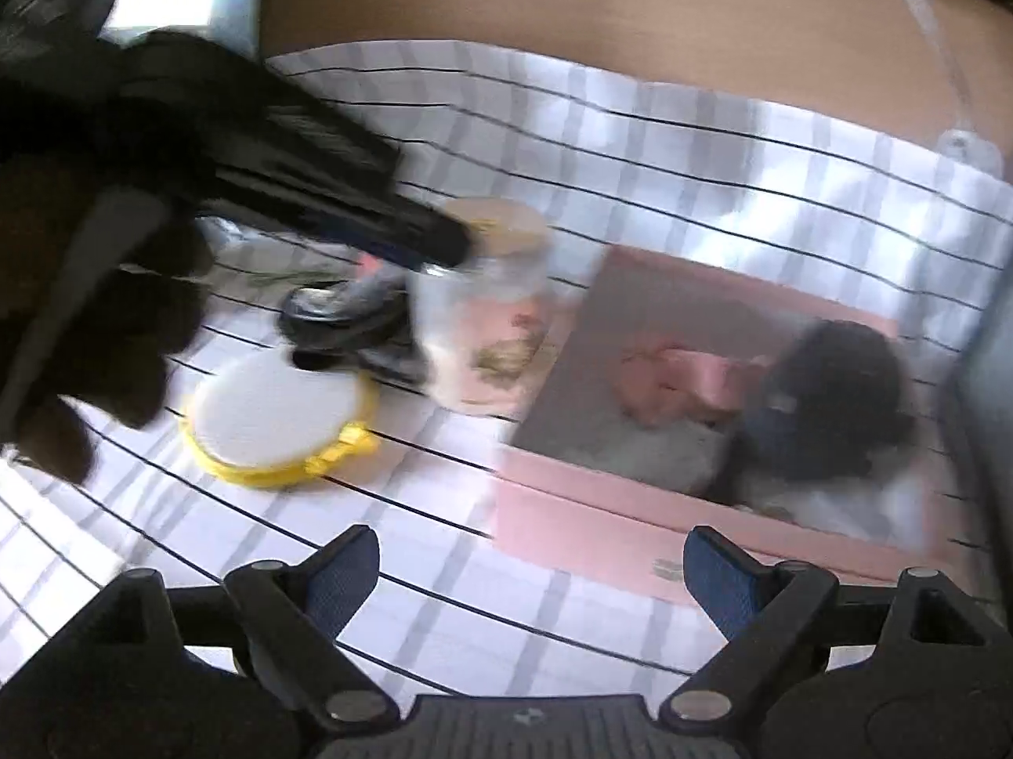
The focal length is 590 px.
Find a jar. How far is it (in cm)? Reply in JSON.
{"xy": [483, 315], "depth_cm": 28.0}
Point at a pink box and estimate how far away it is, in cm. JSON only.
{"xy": [601, 526], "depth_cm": 22.2}
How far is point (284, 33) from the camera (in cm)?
42.8
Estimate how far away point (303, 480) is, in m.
0.276
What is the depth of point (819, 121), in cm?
33.7
